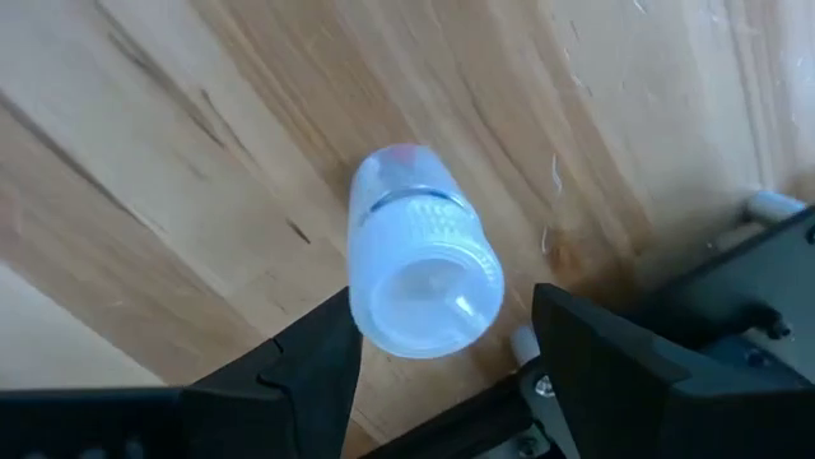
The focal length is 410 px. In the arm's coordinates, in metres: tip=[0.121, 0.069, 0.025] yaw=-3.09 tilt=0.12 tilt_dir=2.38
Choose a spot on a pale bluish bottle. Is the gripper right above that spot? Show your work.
Pale bluish bottle: pixel (418, 253)
Going straight down, the gripper lands at: (437, 233)
Offset right in the picture ~ -0.012 m
Offset up in the picture ~ 0.026 m (measured parallel to the ground, though from here the point appears below the landing spot)
Picture right, in the arm's axes = (cos(yaw), sin(yaw)) = (cos(-3.09), sin(-3.09)) = (-0.999, -0.052)
Picture up, in the arm's axes = (-sin(yaw), cos(yaw)) = (0.052, -0.999)
Move = offset right * picture right + offset up * picture up = -0.012 * (-0.999, -0.052) + 0.026 * (0.052, -0.999) = (0.013, -0.025) m
New position = tip + move = (0.121, 0.069) + (0.013, -0.025) = (0.134, 0.044) m
Distance to move = sqrt(0.013**2 + (-0.025)**2) = 0.028 m
Lined up (within 0.02 m)? 0.028 >= 0.02, so no
